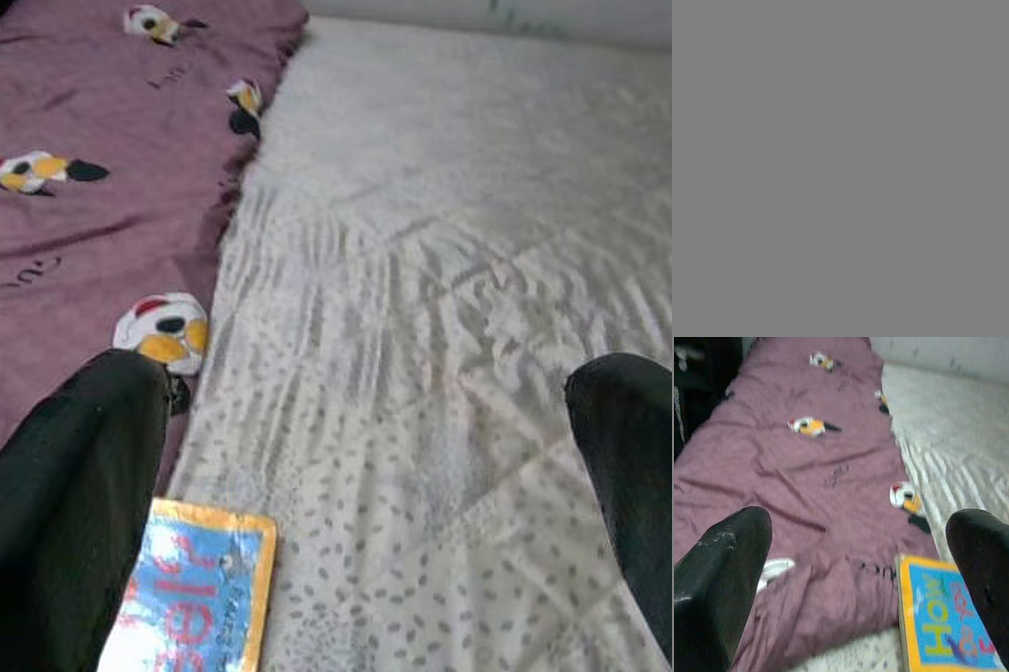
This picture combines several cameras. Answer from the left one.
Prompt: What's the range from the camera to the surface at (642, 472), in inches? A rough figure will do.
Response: 3 inches

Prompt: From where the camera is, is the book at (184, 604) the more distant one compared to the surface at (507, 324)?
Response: no

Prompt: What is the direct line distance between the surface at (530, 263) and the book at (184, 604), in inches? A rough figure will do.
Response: 20 inches

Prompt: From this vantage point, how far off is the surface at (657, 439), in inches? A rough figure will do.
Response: 3 inches

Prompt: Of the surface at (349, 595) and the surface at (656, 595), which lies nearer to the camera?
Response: the surface at (656, 595)

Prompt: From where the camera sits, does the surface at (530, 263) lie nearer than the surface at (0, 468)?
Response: no

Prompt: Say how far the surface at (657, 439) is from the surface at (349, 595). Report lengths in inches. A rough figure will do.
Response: 14 inches

